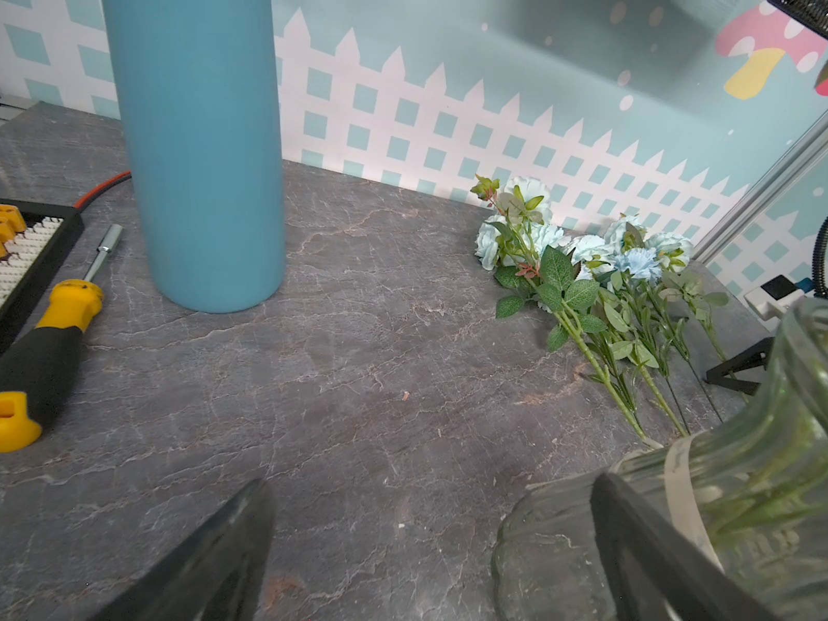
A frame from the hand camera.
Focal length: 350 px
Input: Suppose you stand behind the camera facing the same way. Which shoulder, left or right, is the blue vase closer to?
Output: Left.
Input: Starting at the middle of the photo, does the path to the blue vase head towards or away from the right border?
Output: Away from.
